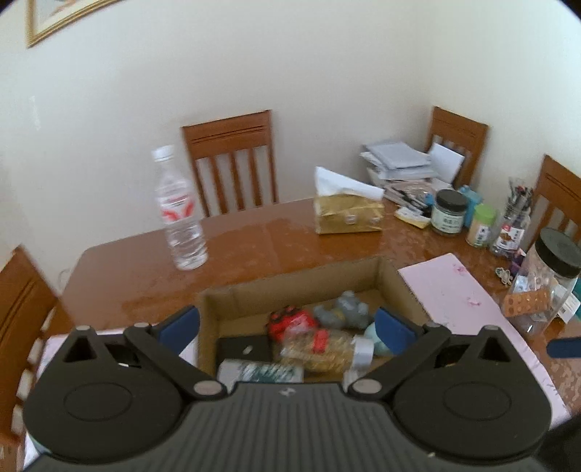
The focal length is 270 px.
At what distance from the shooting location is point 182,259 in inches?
18.22

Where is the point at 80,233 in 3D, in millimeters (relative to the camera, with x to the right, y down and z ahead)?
(-1090, -58, 1114)

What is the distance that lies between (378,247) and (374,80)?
3.477ft

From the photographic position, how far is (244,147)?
43.27 inches

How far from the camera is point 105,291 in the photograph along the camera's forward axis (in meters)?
0.43

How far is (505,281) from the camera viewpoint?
1.188ft

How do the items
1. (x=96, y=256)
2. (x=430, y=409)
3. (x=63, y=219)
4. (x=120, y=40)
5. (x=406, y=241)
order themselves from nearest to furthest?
(x=430, y=409)
(x=406, y=241)
(x=96, y=256)
(x=120, y=40)
(x=63, y=219)

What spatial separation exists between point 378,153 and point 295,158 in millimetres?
396

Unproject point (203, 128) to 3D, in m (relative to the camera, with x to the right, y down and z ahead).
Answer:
(-0.350, -0.483, 1.016)

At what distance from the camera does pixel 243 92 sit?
1014 millimetres

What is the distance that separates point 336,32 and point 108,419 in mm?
1373

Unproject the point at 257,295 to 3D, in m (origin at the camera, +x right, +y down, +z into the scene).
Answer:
(-0.039, 0.066, 0.346)

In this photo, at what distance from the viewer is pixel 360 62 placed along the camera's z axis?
41.09 inches

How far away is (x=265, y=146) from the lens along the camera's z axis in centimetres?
112.7

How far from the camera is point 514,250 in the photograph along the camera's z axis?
15.33 inches

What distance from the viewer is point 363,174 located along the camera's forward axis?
139.2cm

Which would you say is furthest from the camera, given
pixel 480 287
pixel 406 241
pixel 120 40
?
pixel 120 40

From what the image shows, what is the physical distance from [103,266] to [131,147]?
0.74 meters

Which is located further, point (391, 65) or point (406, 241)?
point (391, 65)

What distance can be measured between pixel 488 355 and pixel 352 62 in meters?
1.34

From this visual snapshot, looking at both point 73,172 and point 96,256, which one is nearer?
point 96,256

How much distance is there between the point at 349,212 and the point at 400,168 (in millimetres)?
724

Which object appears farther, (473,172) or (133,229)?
(133,229)
